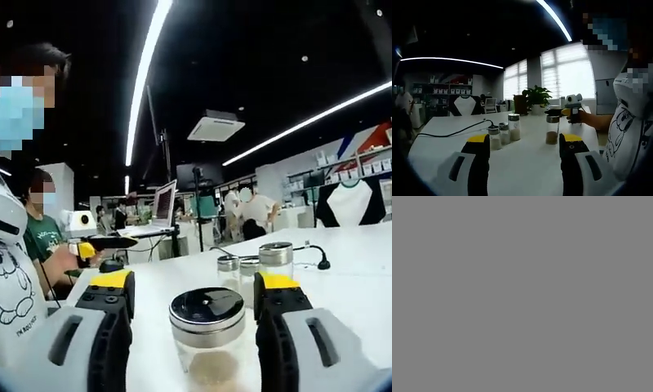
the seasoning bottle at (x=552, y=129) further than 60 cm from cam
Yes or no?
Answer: No
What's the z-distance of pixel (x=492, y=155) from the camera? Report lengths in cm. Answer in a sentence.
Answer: Its depth is about 22.7 cm.
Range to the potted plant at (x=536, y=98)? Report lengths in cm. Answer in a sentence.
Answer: It's roughly 106.4 cm from the lens.
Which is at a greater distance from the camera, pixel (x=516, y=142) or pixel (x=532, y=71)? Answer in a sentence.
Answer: Pixel (x=532, y=71) is more distant.
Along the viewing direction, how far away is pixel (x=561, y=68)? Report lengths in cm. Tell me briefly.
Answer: 245.1 cm, roughly.
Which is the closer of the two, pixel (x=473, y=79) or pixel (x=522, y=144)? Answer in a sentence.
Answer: It's pixel (x=522, y=144).
